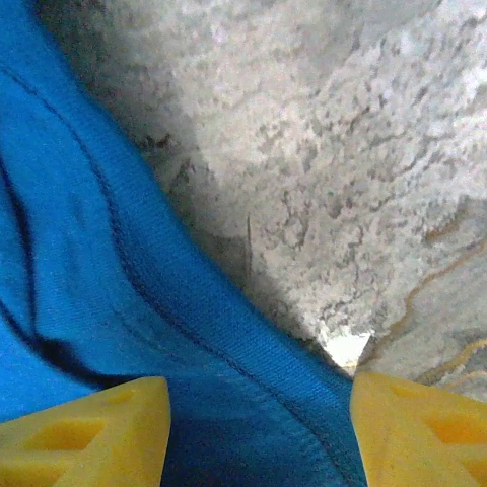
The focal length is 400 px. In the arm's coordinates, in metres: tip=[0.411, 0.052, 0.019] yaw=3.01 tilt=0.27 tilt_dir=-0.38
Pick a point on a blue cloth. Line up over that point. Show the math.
Blue cloth: pixel (73, 288)
Spot straight below the gripper: (263, 393)
Offset right in the image ≈ -0.045 m
Offset up in the image ≈ 0.023 m
Image right, in the arm's axes = (cos(yaw), sin(yaw)) = (cos(3.01), sin(3.01)) = (-0.991, 0.131)
Image up, in the arm's axes = (-sin(yaw), cos(yaw)) = (-0.131, -0.991)
Move = offset right · image right + offset up · image up = -0.045 · (-0.991, 0.131) + 0.023 · (-0.131, -0.991) = (0.042, -0.029) m
New position = tip + move = (0.411, 0.052) + (0.042, -0.029) = (0.453, 0.023) m
Distance to move = √(0.042² + (-0.029)²) = 0.051 m
Lined up before moving (within 0.02 m)? 0.051 ≥ 0.02, so no
